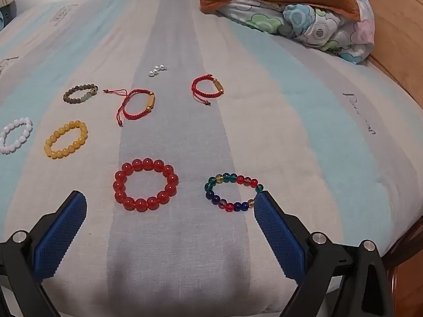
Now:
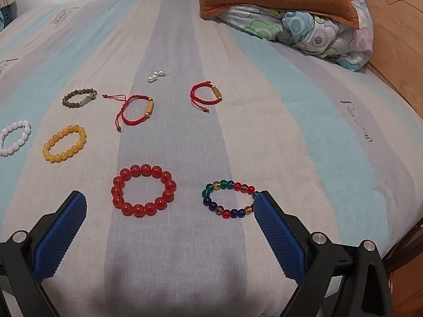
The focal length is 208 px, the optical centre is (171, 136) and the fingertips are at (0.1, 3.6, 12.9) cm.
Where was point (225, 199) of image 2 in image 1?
[228, 193]
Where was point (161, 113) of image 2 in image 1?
[162, 107]
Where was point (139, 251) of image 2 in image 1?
[141, 246]
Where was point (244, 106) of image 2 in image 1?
[245, 100]
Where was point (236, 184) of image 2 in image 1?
[239, 177]
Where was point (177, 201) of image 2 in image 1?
[179, 195]
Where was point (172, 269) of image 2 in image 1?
[174, 264]
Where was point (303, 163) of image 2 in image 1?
[305, 155]
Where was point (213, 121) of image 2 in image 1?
[215, 114]
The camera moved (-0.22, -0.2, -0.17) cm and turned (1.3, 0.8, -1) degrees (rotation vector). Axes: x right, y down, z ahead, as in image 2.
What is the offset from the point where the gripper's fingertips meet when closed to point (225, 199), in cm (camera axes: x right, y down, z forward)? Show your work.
Match in image 1: (228, 193)
Lens distortion: small
Without the rotation = (228, 193) rotated by (-1.3, -0.8, 1) degrees = (224, 199)
Shift in x = 224 - 225 = -1 px, too small to triangulate
Estimated depth ≈ 22.9 cm
Right of the camera ≈ 6.3 cm
Down from the camera ≈ 7.4 cm
Offset = (right, down, depth) - fingertips = (6.3, 7.4, 22.9) - (0.1, 3.6, 12.9) = (6.2, 3.8, 10.0) cm
Between the fingers? no
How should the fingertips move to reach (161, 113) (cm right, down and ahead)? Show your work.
Match in image 1: (162, 107)
Lens distortion: small
Without the rotation = (162, 107) rotated by (-1.3, -0.8, 1) degrees = (160, 112)
Shift in x = 160 - 161 = -1 px, too small to triangulate
Estimated depth ≈ 32.8 cm
Right of the camera = (x - centre x) · depth / focal length = (161 - 171) · 32.8 / 208 = -1.6 cm
Down from the camera = (y - centre y) · depth / focal length = (113 - 136) · 32.8 / 208 = -3.6 cm
Offset = (right, down, depth) - fingertips = (-1.6, -3.6, 32.8) - (0.1, 3.6, 12.9) = (-1.7, -7.2, 19.9) cm
Between the fingers? no
